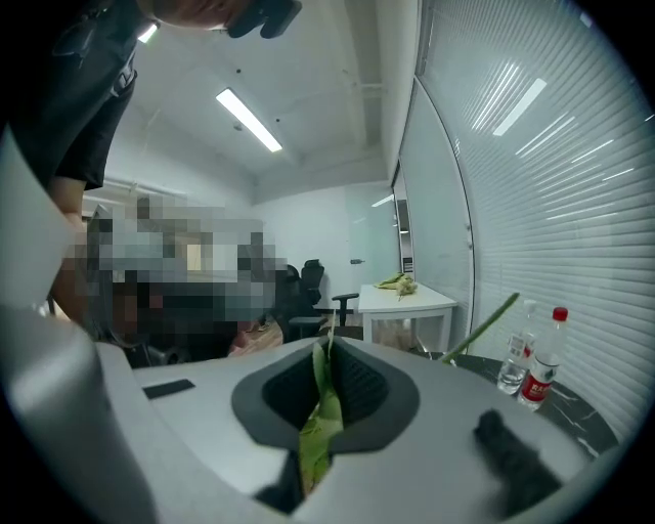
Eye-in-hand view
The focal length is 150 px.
Is pixel (354,304) out past 7 m from the camera?
(A) No
(B) Yes
A
Can you tell how far pixel (376,314) is from the camera?
(A) 0.90 m
(B) 2.59 m
(C) 1.53 m
A
What's the extra depth of pixel (364,242) beyond pixel (291,325)?
(A) 1.94 m
(B) 3.90 m
A
